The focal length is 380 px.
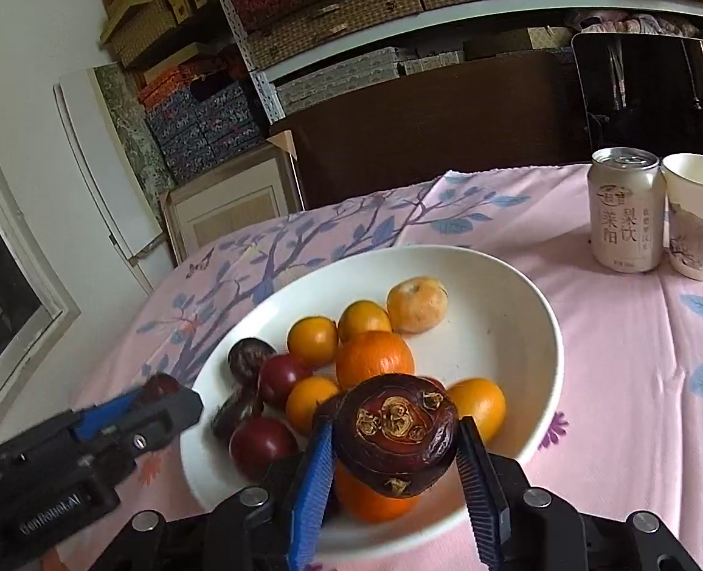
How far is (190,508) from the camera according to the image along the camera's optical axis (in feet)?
0.696

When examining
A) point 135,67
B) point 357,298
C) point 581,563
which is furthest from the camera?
point 135,67

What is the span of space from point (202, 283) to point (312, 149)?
2.424 feet

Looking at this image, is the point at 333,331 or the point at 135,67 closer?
the point at 333,331

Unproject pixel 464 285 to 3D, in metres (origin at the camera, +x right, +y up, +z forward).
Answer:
(0.085, 0.001, 0.275)

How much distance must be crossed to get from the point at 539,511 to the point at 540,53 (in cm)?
106.6

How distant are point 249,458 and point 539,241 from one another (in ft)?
0.975

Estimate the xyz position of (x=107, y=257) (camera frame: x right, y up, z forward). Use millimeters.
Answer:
(-946, 137, 1229)

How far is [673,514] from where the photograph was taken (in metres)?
0.098

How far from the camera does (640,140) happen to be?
2.282 feet

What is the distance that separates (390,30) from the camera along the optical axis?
34.58 inches

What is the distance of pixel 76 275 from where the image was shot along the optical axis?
43.60 inches

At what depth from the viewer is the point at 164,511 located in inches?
8.52

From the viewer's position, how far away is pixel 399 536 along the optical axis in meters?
0.127

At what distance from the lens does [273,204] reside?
1208mm

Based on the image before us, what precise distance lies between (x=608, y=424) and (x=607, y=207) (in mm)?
159

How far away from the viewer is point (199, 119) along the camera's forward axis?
128.9 cm

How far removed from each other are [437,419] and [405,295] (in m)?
0.153

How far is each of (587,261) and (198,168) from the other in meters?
1.494

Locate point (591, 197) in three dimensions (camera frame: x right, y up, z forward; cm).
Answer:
(18.1, 7.4, 24.1)

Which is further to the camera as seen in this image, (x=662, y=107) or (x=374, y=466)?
(x=662, y=107)

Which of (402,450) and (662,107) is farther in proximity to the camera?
(662,107)

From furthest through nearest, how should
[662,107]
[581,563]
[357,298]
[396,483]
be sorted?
[662,107], [357,298], [396,483], [581,563]
